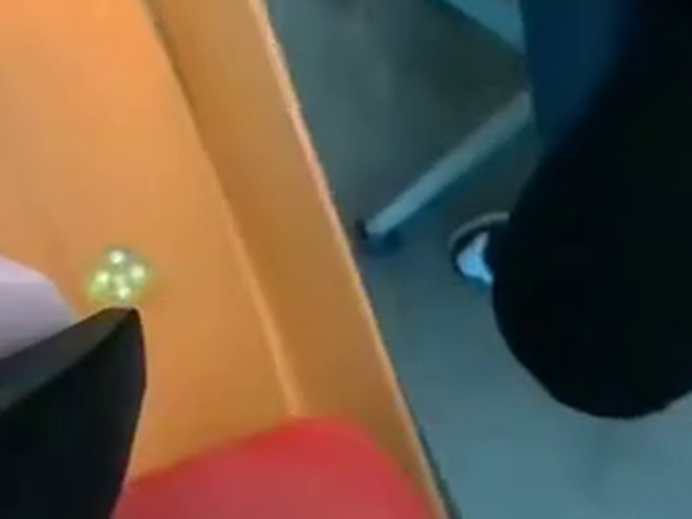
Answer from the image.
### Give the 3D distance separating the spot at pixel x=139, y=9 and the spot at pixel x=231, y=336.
I'd say 97 mm.

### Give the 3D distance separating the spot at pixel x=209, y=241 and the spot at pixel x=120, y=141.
I'd say 37 mm.

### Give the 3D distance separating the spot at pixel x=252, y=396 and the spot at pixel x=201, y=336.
I'd say 21 mm.

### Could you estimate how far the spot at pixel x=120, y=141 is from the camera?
242 mm or so.

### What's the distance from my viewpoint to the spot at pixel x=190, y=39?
About 231 mm.

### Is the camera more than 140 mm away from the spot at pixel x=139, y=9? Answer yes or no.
Yes

